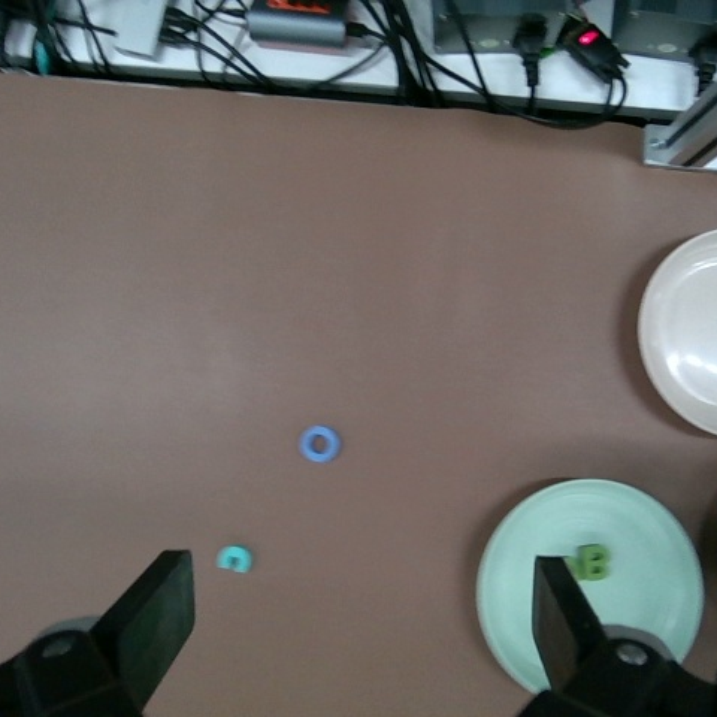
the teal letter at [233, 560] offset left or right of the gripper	14.1 cm left.
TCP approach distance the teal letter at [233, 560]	34.4 cm.
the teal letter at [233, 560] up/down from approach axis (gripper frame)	14.5 cm down.
